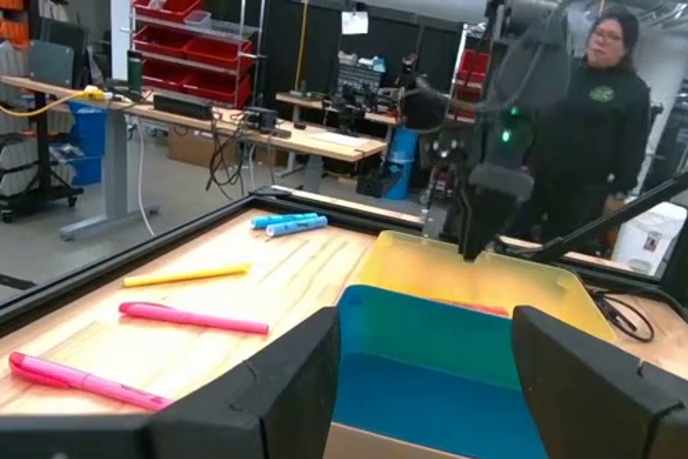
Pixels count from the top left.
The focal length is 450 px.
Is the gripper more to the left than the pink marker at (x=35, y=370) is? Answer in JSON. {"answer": false}
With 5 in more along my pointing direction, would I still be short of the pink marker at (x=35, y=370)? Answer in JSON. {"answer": true}
